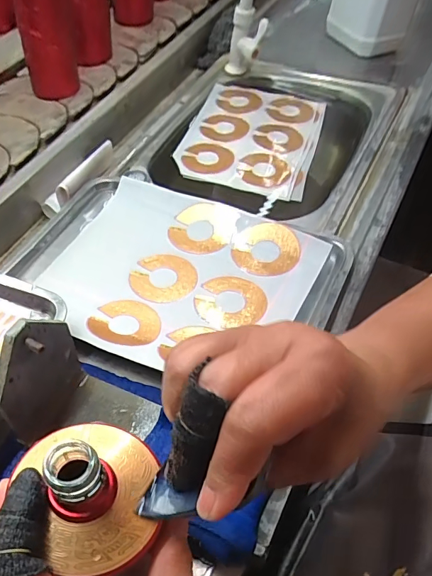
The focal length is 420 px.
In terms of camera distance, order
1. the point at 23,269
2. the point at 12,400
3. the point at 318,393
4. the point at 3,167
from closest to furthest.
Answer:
1. the point at 318,393
2. the point at 12,400
3. the point at 23,269
4. the point at 3,167

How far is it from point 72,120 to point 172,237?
0.31m

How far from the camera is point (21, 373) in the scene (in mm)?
325

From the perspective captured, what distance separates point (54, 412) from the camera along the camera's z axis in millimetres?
379

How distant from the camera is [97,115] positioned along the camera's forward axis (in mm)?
761

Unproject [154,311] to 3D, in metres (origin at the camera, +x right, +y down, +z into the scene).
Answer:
(-0.079, 0.037, 0.520)

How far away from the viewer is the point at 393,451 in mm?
267

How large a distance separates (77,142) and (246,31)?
37.3 cm

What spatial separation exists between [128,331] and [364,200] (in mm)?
400

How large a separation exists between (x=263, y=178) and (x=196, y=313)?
31.7 centimetres

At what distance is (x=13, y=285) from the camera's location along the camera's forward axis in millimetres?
449

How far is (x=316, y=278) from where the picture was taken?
577mm

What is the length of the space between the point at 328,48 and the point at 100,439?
3.442 ft

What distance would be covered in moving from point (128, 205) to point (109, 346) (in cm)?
28.1

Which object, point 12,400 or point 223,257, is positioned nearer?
point 12,400

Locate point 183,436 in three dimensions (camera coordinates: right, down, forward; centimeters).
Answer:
(-1.4, 6.1, 16.3)

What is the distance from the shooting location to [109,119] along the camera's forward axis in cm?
78.9

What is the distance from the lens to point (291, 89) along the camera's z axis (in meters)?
0.97

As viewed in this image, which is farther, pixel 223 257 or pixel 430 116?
pixel 430 116

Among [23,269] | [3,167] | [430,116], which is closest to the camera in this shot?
[23,269]

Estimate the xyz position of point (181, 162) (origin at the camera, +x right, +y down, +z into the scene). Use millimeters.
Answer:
(-68, -181, 784)

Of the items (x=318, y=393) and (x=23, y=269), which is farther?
(x=23, y=269)

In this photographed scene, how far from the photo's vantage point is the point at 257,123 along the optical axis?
2.870 ft
